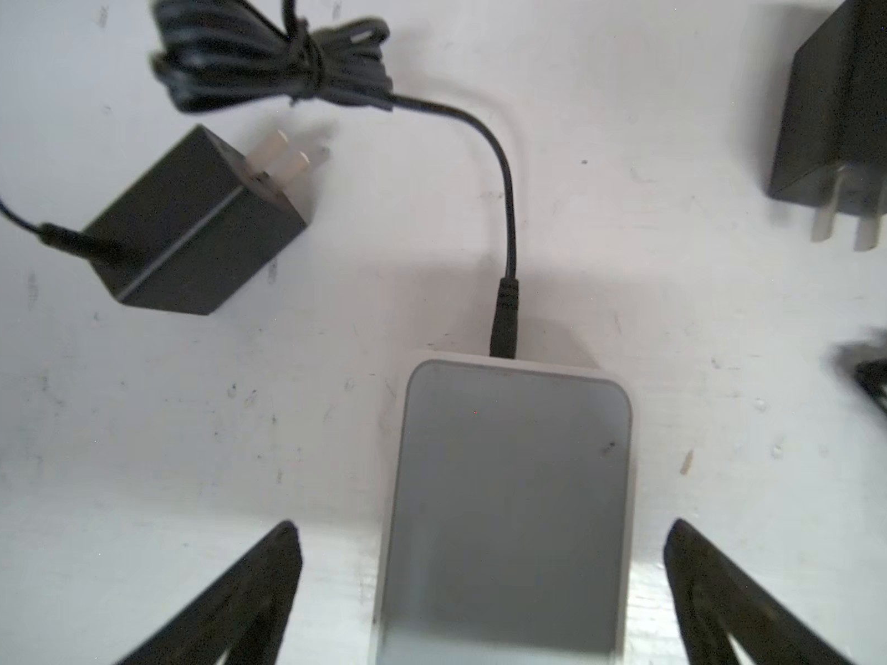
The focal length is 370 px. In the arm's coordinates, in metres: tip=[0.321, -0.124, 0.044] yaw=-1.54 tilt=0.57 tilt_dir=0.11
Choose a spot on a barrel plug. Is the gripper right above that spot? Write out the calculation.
Barrel plug: at (505, 322)
Going straight down, the gripper lands at: (477, 522)
Gap right in the picture ≈ 0.009 m
Gap up in the picture ≈ 0.054 m
Picture right, in the arm's axes = (cos(yaw), sin(yaw)) = (cos(-1.54), sin(-1.54)) = (0.031, -1.000)
Picture up, in the arm's axes = (-sin(yaw), cos(yaw)) = (1.000, 0.031)
Move = gap right · picture right + gap up · picture up = 0.009 · (0.031, -1.000) + 0.054 · (1.000, 0.031) = (0.054, -0.007) m
Target = tip + move = (0.321, -0.124) + (0.054, -0.007) = (0.375, -0.131) m
Length of the move = √(0.054² + (-0.007)²) = 0.054 m
Lined up (within 0.02 m)? 0.054 ≥ 0.02, so no
